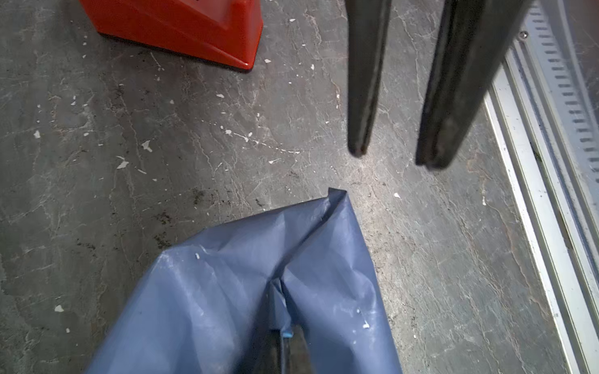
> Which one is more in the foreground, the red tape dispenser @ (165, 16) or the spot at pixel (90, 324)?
The spot at pixel (90, 324)
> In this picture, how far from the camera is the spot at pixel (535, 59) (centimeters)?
35.0 cm
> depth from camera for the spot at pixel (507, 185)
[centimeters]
29.1 cm
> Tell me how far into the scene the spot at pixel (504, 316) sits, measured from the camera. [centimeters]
25.0 cm
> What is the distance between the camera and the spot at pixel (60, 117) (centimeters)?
22.6 cm
